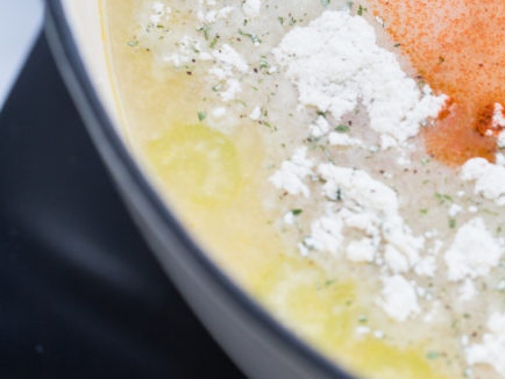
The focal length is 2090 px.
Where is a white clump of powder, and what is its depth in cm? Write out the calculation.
Location: (354, 77)
Edge pixels: (286, 34), (426, 123)
Span in pixels = √((426 − 286)² + (123 − 34)²) = 166 px
Real span ≈ 4.1 cm
Distance from the camera = focal length × real span / span in pixels = 2090 × 4.1 / 166 = 51.6 cm
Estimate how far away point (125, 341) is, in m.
0.507
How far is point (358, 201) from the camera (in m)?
0.503
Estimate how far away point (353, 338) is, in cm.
48.9
